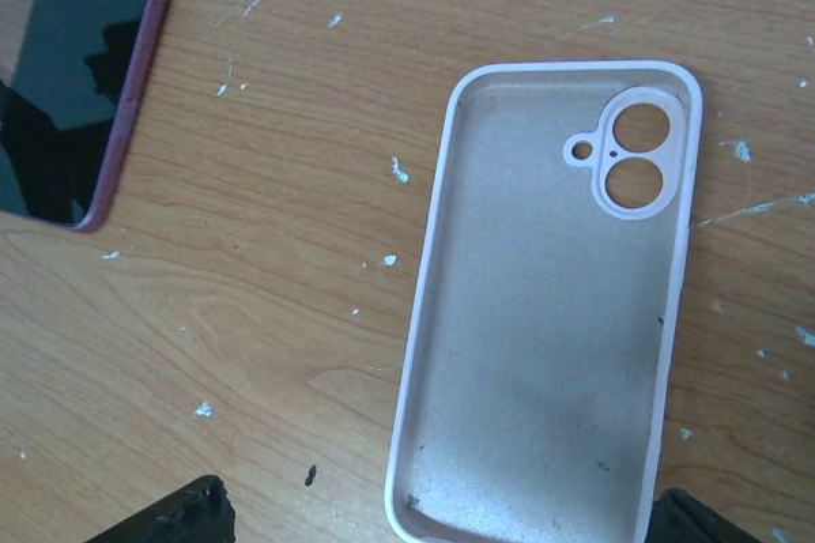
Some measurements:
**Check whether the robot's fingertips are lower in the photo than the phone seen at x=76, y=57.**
Yes.

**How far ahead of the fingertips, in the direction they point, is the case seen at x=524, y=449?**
That'd be 0.06 m.

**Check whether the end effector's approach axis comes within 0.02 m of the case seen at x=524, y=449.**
no

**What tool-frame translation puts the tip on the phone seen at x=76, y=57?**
Looks like 0.16 m to the left, 0.07 m up and 0.19 m forward.

